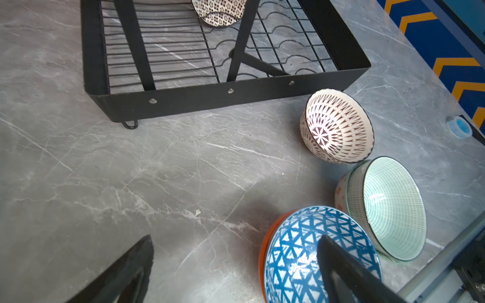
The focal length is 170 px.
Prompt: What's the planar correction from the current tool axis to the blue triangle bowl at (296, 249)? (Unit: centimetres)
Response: right by 7.4 centimetres; down by 10.6 centimetres

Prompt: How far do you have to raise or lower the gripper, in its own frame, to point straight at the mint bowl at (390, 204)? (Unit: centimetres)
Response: down by 9.3 centimetres

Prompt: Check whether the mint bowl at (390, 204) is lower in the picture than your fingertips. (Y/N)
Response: N

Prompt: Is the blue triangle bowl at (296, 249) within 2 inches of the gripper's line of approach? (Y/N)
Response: N

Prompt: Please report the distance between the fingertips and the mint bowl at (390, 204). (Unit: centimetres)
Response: ~27.8 centimetres

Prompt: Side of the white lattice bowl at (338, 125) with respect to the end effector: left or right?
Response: right

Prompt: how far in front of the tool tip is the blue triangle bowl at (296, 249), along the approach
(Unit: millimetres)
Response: ~69 millimetres

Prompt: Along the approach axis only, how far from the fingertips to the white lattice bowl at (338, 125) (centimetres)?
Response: ~21.6 centimetres

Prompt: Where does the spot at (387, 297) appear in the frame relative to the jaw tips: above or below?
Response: below

